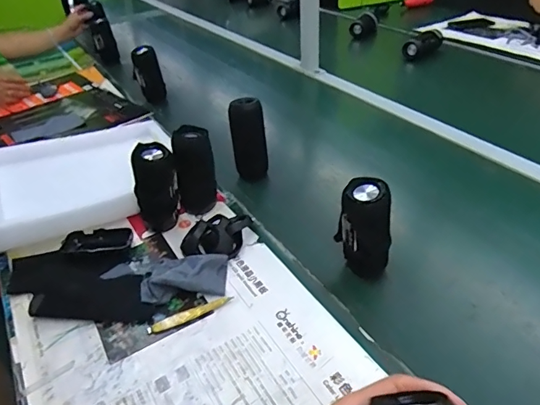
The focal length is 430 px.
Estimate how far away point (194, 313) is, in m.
0.591
